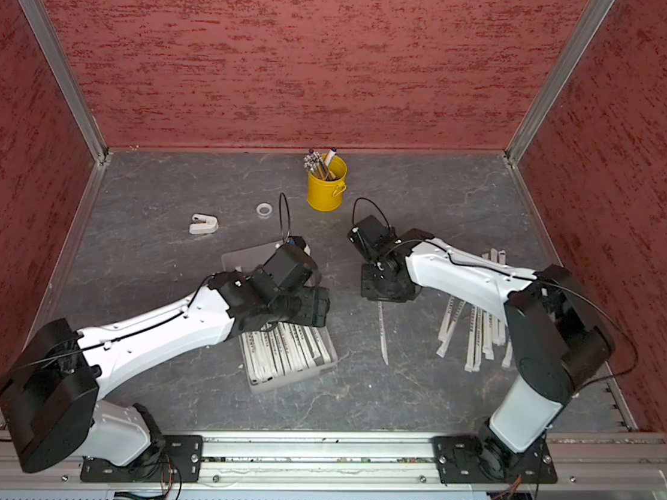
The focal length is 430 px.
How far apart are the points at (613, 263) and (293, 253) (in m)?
0.724
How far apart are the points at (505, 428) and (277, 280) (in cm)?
39.7
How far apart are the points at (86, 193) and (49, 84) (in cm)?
31.1
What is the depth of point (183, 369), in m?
0.856
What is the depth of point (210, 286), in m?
0.576
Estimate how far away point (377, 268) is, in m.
0.686
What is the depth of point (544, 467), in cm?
74.9
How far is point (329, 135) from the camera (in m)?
1.239
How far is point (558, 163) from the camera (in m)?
1.091
